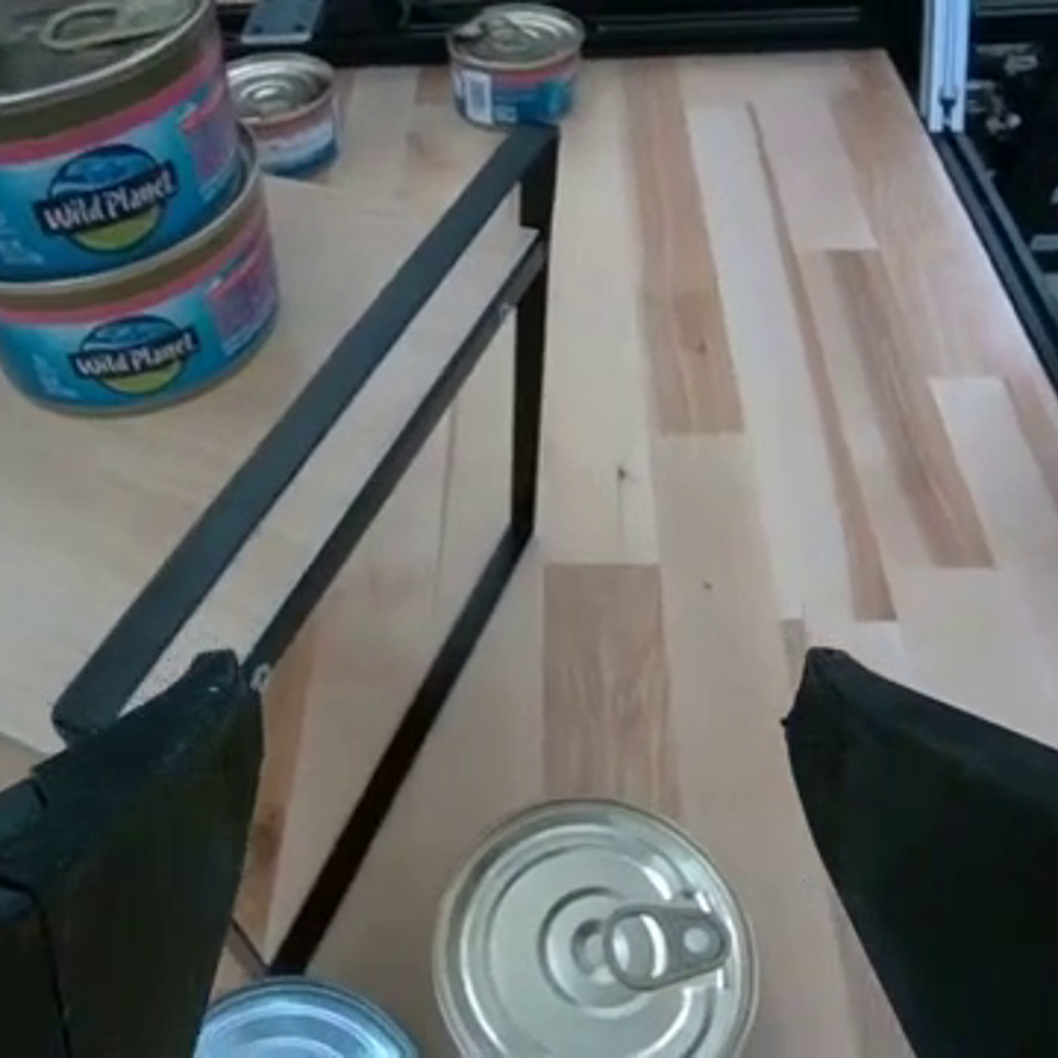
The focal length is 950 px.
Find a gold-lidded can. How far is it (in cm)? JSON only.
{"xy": [592, 938], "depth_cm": 25.9}
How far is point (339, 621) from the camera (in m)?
0.382
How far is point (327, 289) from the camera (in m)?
0.274
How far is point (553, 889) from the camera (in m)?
0.267
